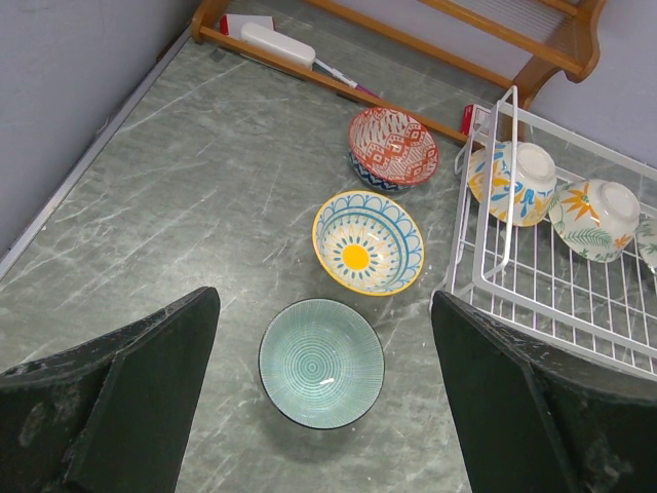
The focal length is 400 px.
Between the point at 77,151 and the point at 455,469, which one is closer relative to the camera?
the point at 455,469

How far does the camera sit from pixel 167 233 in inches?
16.63

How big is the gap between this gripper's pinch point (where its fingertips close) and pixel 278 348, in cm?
24.1

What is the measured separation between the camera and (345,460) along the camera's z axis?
372 millimetres

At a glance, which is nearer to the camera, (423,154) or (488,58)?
(423,154)

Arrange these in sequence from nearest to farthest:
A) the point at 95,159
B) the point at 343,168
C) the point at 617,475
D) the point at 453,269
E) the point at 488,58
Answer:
the point at 617,475 → the point at 95,159 → the point at 453,269 → the point at 343,168 → the point at 488,58

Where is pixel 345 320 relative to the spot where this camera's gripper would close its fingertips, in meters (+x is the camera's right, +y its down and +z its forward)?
(0.016, 0.050, 0.234)

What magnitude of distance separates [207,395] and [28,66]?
1.075ft

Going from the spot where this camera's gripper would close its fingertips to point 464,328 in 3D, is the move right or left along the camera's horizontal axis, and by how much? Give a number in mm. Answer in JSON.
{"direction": "right", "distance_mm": 38}

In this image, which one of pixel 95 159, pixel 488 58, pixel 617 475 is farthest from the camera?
pixel 488 58

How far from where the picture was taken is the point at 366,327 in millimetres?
374

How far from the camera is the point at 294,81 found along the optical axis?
568mm

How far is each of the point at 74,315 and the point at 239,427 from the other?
7.19 inches

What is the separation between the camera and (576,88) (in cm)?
64.9

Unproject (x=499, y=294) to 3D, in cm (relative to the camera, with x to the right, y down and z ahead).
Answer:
(16.5, 4.3, 38.5)

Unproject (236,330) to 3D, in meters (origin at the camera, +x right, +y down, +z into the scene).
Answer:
(-0.090, 0.080, 0.397)

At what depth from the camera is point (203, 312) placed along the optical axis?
134 mm

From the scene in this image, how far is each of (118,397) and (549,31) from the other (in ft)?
2.32

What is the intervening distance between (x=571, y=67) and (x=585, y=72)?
1.8 cm

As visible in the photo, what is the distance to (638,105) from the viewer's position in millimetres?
642

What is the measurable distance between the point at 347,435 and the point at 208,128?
38.3 centimetres

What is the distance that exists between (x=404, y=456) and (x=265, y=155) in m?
0.37

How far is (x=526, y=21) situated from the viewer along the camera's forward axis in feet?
1.88

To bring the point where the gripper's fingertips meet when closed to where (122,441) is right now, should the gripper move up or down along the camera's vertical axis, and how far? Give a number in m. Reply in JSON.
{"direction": "down", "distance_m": 0.022}

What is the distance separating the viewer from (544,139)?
667 millimetres

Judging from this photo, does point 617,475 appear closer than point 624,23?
Yes

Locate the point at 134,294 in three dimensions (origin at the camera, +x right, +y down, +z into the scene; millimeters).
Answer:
(-186, 44, 387)
